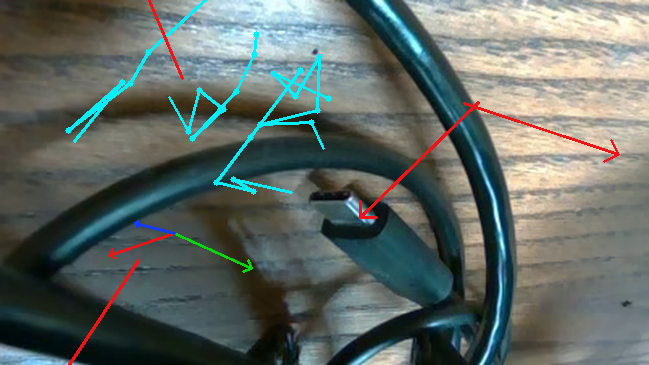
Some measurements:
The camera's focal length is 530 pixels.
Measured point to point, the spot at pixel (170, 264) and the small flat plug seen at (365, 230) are 3.0 centimeters apart.
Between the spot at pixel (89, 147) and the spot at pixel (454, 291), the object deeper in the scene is the spot at pixel (454, 291).
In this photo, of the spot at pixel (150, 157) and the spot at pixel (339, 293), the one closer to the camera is the spot at pixel (150, 157).
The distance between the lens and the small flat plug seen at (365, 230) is 8.1 centimeters.
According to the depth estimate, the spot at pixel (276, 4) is 6.3 centimeters from the camera.
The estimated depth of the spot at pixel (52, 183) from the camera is 6.7 centimeters.
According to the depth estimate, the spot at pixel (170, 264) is 8.0 centimeters from the camera.
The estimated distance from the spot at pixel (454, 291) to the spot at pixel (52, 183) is 6.9 centimeters.
